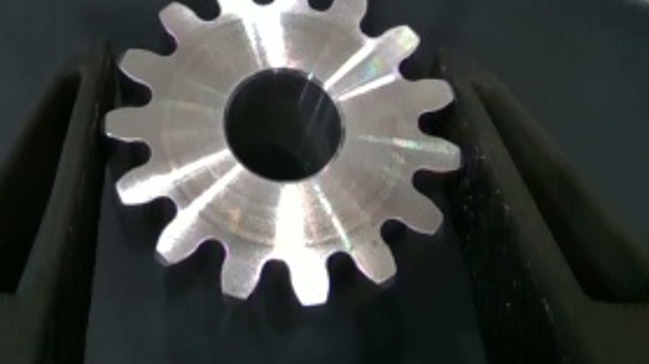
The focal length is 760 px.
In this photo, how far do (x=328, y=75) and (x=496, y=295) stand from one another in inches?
1.46

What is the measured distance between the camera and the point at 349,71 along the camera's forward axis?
11.1 cm

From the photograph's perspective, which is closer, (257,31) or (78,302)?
(78,302)

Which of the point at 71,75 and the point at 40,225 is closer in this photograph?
the point at 40,225

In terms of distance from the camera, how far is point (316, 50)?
0.113 m

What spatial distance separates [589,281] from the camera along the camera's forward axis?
0.093m

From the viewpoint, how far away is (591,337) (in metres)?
0.081

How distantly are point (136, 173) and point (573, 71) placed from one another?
4.15 inches

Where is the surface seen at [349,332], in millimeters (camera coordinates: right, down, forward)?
(4, 32, 171)

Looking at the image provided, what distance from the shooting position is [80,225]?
0.289ft

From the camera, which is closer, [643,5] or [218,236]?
[218,236]

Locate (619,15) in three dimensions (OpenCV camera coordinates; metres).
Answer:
(0.062, -0.036, 0.167)

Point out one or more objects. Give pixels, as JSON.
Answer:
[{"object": "larger gear", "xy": [276, 136]}]

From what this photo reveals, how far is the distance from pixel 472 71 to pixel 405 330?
0.073 metres

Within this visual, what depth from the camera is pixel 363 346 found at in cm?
17.2

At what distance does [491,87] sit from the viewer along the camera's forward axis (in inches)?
4.34

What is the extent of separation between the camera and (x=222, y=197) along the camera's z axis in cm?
10.1

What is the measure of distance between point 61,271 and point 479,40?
0.111 metres
